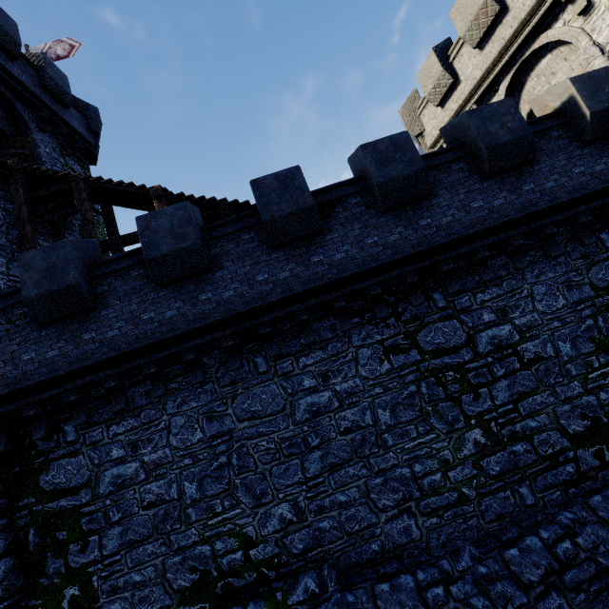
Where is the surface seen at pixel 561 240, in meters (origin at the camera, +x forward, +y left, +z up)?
(8.38, -7.09, 1.77)

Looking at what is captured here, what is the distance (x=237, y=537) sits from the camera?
7094 mm

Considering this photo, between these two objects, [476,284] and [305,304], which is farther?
[476,284]

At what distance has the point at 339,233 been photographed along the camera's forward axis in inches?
314

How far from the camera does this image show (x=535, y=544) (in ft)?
21.5

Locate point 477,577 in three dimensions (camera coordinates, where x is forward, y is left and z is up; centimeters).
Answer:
(650, -368, -582)

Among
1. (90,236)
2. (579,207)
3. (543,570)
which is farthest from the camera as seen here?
(90,236)

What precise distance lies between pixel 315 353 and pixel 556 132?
906 cm

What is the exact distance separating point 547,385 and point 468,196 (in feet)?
17.2

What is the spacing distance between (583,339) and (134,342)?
11.4 metres

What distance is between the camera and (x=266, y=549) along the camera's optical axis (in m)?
7.04

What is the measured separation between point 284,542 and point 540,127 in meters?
12.6

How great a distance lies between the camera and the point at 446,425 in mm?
7500

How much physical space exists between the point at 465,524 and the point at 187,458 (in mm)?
6746

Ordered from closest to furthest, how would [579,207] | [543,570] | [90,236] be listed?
[543,570], [579,207], [90,236]

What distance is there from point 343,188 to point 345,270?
7.62 feet

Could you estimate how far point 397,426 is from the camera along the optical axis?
7512 millimetres

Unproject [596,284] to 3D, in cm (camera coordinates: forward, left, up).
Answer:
(813, -779, 52)

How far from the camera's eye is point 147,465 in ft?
24.3

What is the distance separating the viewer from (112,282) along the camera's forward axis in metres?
7.80

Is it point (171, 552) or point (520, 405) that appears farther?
point (520, 405)

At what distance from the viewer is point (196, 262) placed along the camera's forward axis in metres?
7.51
